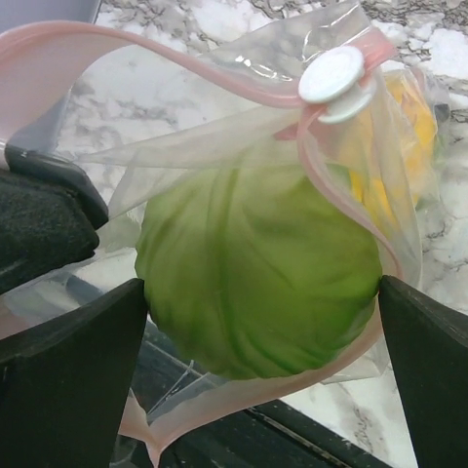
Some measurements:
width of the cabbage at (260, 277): 8 centimeters
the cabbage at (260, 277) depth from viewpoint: 12 centimeters
